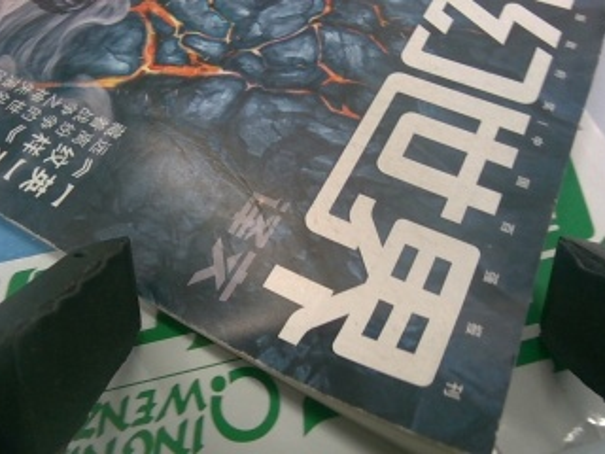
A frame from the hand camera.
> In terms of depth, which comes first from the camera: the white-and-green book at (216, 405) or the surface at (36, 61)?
The white-and-green book at (216, 405)
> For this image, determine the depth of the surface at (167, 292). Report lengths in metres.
0.084 m
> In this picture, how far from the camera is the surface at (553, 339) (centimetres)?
8.0 cm
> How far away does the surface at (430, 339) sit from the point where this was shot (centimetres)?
7.6 cm
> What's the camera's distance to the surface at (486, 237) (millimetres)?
85 mm
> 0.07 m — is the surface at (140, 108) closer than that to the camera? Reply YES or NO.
NO
